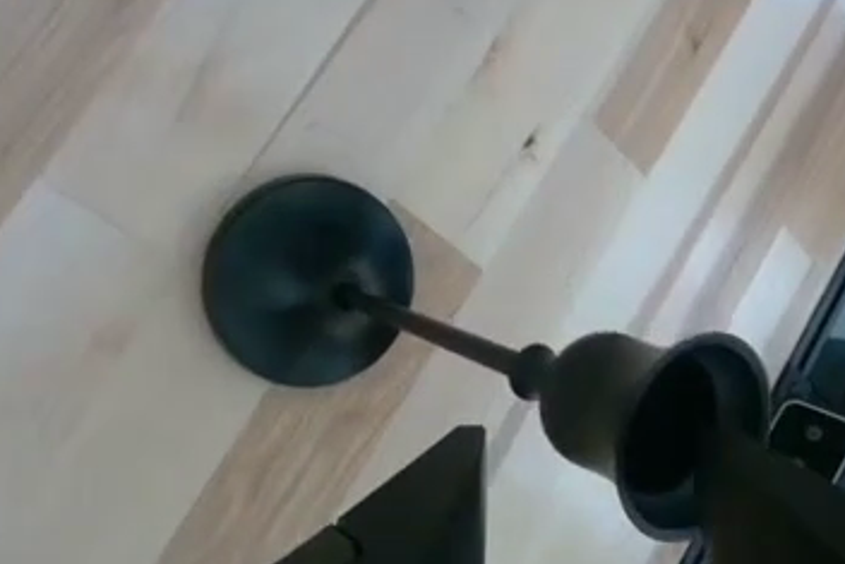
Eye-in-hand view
How far left or right should I steer the arm to line up with the black bell-shaped holder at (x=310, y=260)?
Answer:
left: 3 in
